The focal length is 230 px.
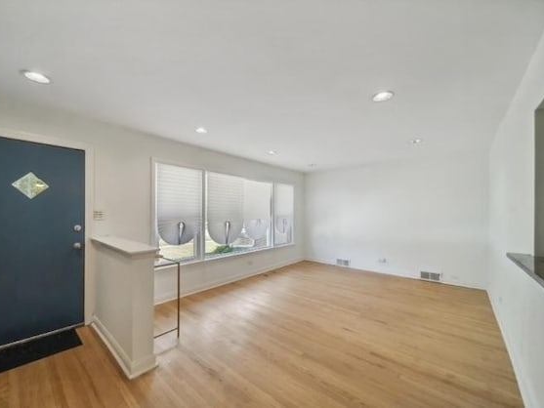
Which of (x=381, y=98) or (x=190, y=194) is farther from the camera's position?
(x=190, y=194)

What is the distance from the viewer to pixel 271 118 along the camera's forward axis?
277 cm

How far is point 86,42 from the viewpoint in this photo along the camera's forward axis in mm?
1446

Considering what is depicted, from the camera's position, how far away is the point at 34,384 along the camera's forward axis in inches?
66.6

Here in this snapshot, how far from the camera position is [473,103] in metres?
2.50

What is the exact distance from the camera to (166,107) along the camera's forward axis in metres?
2.42

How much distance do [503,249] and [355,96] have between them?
2449mm

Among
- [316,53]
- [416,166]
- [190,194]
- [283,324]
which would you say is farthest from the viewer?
[416,166]

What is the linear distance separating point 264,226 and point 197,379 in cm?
373

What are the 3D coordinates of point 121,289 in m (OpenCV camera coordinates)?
(-1.42, 0.80, 2.06)

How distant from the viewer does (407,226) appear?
5122 mm

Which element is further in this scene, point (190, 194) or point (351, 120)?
point (190, 194)

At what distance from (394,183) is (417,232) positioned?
3.78 ft

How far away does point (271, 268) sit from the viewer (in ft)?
18.1

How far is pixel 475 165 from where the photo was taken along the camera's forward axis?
14.5 ft

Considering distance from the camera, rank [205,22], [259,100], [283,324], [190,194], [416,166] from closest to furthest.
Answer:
1. [205,22]
2. [259,100]
3. [283,324]
4. [190,194]
5. [416,166]

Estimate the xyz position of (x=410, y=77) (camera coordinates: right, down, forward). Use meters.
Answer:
(1.13, -1.04, 1.97)

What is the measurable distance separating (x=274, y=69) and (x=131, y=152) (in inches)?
93.4

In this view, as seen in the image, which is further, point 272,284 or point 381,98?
point 272,284

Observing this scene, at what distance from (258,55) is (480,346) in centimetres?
350

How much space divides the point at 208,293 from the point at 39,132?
311 centimetres

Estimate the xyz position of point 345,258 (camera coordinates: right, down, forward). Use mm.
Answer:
(1835, 1381, 5968)

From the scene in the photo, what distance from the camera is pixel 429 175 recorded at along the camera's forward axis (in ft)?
16.0
